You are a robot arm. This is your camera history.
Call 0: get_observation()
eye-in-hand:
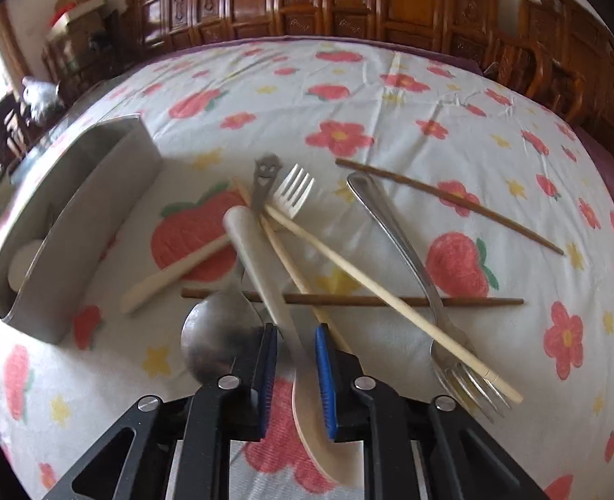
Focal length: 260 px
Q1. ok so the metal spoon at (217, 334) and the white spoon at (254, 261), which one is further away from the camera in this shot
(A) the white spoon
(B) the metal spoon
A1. A

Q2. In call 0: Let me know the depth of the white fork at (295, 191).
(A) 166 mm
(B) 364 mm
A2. A

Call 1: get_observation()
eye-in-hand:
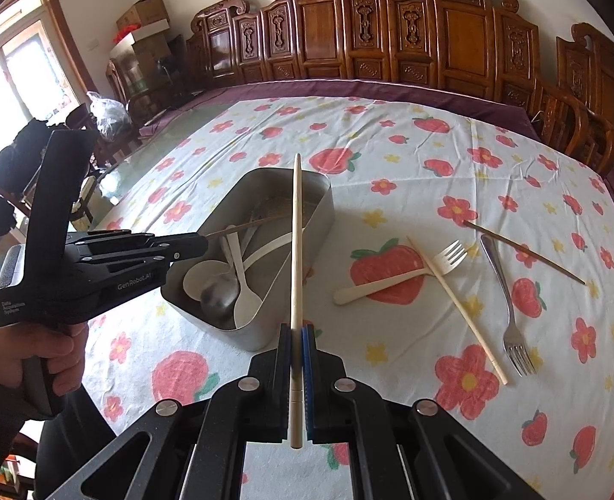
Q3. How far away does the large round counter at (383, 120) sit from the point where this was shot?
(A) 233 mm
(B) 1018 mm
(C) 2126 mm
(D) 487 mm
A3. D

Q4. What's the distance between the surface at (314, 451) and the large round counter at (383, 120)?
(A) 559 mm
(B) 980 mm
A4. A

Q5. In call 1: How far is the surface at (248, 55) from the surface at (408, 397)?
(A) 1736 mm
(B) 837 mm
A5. A

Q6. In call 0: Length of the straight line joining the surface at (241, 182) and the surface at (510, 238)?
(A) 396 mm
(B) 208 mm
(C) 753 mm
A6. B

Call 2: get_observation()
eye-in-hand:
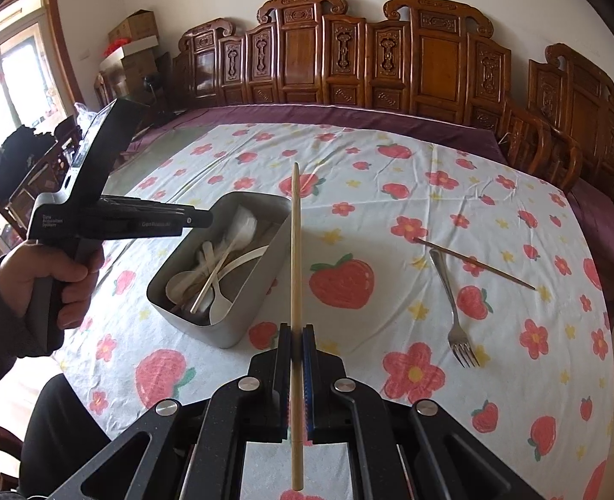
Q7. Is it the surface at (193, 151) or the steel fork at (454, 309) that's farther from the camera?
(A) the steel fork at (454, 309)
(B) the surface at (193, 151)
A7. B

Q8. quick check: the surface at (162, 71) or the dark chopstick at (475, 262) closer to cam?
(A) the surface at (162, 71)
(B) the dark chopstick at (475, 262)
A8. B

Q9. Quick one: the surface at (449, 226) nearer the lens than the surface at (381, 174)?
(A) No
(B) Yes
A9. B

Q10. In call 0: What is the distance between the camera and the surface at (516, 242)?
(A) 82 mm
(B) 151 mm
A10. B

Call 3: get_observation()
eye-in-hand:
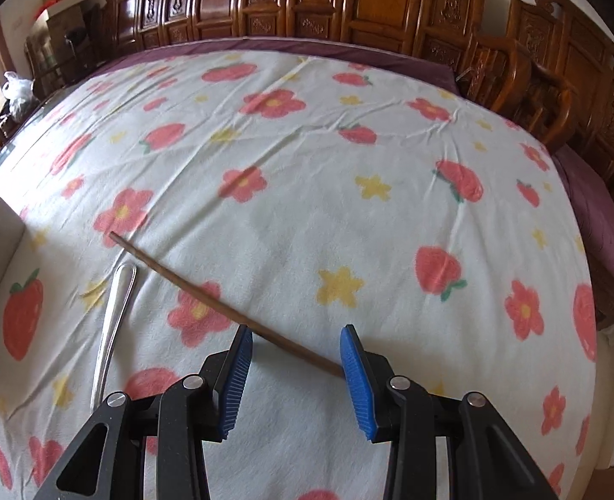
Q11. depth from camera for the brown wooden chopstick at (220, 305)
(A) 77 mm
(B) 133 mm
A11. B

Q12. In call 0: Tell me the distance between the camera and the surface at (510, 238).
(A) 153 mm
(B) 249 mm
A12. A

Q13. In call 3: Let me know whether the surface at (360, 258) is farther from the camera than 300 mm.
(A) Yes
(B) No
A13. B

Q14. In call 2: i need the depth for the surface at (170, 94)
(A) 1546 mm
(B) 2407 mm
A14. A

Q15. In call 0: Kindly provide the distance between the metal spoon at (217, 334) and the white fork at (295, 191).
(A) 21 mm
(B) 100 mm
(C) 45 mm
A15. B

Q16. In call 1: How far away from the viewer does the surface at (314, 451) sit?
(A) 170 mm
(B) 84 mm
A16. A

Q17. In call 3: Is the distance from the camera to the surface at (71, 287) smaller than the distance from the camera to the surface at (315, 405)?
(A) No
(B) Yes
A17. A

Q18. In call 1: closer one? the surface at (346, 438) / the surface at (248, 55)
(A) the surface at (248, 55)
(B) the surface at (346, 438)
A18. B

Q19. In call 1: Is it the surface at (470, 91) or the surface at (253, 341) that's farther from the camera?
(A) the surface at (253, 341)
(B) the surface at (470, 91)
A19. B

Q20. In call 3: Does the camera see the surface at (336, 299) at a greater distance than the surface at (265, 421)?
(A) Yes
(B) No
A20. A

